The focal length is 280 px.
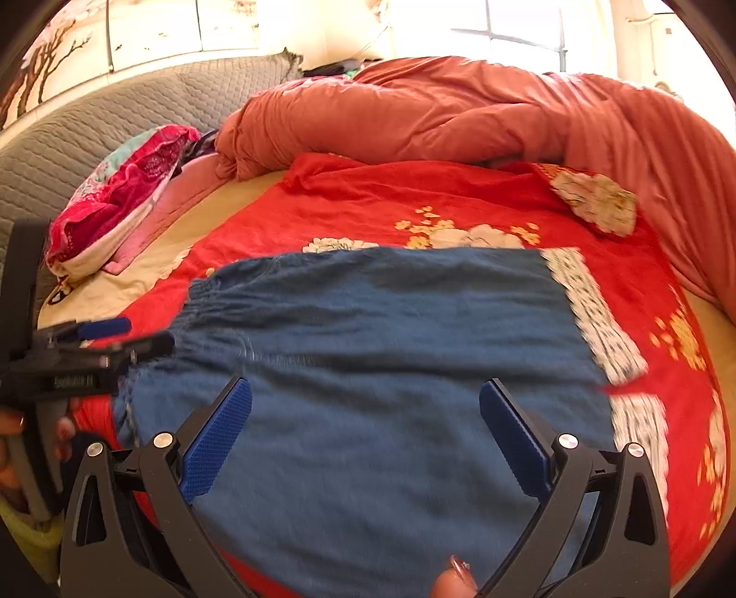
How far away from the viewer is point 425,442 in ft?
0.540

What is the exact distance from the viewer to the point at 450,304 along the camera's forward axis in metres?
0.270

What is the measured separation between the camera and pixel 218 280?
32.6cm

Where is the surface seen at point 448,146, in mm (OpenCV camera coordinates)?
(158, -296, 463)

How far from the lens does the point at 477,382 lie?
7.82 inches

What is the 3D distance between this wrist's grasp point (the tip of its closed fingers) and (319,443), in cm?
8.2

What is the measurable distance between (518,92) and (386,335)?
1.853 ft

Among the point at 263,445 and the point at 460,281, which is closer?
the point at 263,445

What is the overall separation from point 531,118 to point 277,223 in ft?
1.626

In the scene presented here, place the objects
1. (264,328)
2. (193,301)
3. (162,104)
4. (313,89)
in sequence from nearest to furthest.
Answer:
(264,328)
(193,301)
(313,89)
(162,104)

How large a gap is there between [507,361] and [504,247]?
190 mm

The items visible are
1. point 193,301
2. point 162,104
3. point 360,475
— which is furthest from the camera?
point 162,104

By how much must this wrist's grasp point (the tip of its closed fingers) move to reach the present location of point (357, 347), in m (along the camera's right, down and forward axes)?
(-0.008, 0.001, 0.099)

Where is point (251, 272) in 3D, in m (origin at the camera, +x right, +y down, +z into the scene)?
(-0.144, -0.038, 0.336)

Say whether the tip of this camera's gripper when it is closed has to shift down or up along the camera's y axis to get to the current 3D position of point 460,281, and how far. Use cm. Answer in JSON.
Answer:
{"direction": "up", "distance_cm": 5.8}

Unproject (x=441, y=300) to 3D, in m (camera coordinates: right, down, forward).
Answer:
(0.076, -0.002, 0.277)

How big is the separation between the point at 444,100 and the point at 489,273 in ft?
1.419

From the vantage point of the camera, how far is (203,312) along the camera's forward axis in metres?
0.276

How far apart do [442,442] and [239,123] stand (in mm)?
868

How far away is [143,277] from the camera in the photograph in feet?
1.376

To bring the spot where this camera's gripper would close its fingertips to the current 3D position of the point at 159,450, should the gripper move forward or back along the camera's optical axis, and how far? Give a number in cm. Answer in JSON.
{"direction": "back", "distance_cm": 7.4}

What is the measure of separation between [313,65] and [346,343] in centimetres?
224.9

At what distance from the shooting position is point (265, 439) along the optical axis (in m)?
0.176

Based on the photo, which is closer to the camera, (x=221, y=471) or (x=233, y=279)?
(x=221, y=471)

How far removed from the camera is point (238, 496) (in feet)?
0.466

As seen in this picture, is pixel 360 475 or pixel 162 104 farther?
pixel 162 104

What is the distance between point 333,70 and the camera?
1.394m
